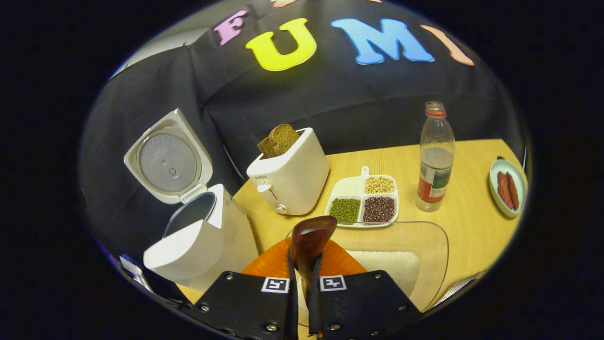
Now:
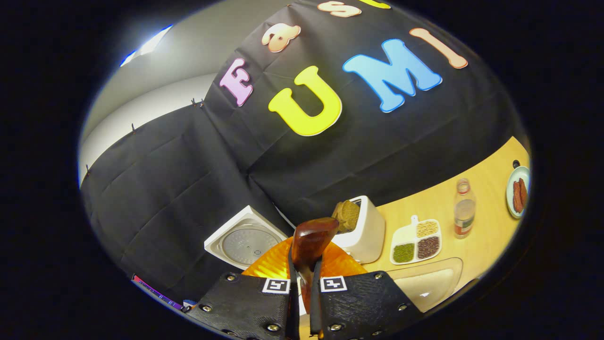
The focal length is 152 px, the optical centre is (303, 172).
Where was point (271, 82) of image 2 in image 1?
[259, 27]
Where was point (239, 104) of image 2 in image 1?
[222, 43]
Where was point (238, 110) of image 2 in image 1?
[217, 49]
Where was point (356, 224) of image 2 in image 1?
[288, 149]
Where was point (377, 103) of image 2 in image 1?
[353, 55]
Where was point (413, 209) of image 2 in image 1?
[366, 163]
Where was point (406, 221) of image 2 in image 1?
[355, 173]
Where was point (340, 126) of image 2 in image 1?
[309, 68]
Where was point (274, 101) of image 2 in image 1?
[253, 40]
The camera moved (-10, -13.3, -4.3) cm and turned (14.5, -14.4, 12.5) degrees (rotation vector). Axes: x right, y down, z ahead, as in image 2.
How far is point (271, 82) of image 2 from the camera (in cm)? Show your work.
Match in image 1: (259, 27)
Lens distortion: too large to triangulate
Depth ≈ 63.3 cm
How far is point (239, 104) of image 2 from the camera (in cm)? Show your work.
Match in image 1: (222, 43)
Lens distortion: too large to triangulate
Depth ≈ 78.1 cm
